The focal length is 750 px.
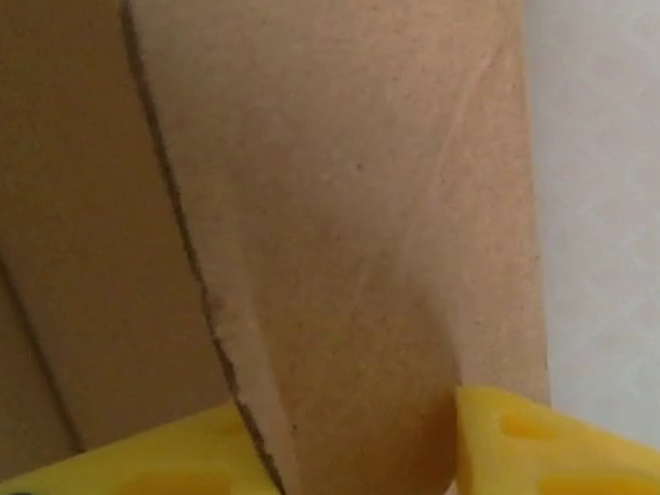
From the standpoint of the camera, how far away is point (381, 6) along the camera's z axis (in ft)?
0.254

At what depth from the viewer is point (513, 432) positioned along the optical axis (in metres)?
0.080

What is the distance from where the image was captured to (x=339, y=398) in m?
0.078

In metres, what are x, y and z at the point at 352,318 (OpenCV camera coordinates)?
(0.002, 0.007, 0.078)

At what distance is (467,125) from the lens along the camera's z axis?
0.310ft

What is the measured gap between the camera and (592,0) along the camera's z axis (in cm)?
63.6

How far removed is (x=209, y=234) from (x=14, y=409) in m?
0.175

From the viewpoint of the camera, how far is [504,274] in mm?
108

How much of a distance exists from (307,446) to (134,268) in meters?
0.117

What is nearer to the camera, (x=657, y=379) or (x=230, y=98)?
(x=230, y=98)

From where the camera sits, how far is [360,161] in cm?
7.7

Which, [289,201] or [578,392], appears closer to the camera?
[289,201]

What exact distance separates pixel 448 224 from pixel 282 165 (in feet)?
0.103

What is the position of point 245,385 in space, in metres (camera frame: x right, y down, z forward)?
(-0.007, 0.012, 0.068)

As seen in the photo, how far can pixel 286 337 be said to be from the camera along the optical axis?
2.80 inches

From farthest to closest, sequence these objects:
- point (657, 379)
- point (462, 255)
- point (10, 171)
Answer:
point (657, 379) → point (10, 171) → point (462, 255)

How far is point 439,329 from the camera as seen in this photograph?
9.2cm

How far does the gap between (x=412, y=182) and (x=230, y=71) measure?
1.16 inches

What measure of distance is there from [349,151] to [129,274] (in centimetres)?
12.1

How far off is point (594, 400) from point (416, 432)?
701 millimetres

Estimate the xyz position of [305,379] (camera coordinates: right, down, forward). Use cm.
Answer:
(-0.2, 1.3, 7.4)

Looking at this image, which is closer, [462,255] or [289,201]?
[289,201]

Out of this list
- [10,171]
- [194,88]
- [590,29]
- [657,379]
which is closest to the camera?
[194,88]
